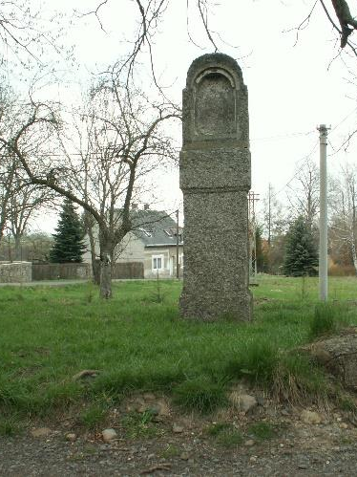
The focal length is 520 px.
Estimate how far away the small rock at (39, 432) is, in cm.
361.4
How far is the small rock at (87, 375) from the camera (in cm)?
433.2
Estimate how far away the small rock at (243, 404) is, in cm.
379.1
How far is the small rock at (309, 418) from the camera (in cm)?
367.9
